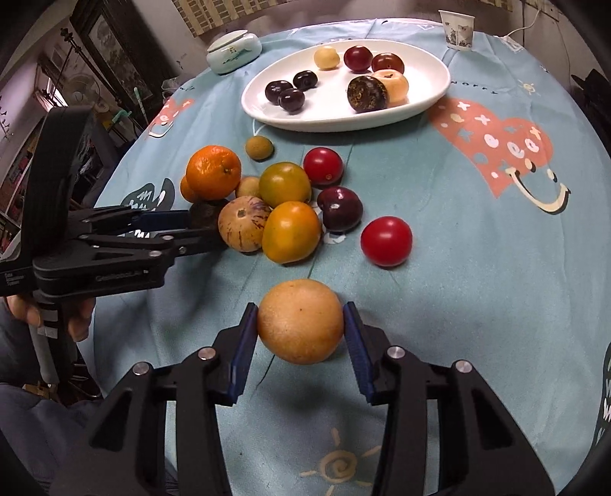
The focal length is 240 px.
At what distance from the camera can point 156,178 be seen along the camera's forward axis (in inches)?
11.21

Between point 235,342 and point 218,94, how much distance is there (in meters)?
0.439

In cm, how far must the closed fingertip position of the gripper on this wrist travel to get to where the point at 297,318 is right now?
2.5

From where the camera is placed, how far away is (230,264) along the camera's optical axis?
0.177 metres

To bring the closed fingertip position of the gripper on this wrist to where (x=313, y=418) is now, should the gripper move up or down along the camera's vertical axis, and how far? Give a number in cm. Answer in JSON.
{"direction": "down", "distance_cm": 6.4}

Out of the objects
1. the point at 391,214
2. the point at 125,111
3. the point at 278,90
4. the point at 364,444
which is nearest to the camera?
the point at 364,444

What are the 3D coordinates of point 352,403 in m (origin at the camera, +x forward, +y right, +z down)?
(0.113, 0.029, 0.090)

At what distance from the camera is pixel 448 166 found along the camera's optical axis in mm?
156

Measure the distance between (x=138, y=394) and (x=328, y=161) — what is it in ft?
0.578

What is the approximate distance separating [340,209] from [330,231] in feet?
0.072

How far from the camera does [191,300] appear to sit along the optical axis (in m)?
0.174

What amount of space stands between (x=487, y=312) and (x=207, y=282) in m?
0.204

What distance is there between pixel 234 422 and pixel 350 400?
3.11 inches

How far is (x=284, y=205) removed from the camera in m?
0.149

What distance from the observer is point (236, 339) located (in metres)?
0.089

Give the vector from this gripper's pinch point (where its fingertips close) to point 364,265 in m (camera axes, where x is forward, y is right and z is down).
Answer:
(0.019, 0.039, -0.026)

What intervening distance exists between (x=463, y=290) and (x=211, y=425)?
0.147m

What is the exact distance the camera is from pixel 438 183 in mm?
154

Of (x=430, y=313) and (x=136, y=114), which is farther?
(x=136, y=114)

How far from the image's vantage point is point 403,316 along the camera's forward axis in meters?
0.127

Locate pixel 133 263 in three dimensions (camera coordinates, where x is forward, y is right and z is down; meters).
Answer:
(0.097, -0.086, 0.007)

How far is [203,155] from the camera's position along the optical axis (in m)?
0.160

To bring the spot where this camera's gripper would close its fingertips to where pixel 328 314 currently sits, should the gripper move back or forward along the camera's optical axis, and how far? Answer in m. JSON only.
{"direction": "back", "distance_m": 0.022}

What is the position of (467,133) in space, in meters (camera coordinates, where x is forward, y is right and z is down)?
(0.160, 0.155, -0.109)

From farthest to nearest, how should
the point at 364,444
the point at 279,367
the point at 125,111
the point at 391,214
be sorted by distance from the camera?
the point at 125,111
the point at 391,214
the point at 279,367
the point at 364,444

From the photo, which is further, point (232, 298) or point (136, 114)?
point (136, 114)

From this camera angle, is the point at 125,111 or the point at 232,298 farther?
the point at 125,111
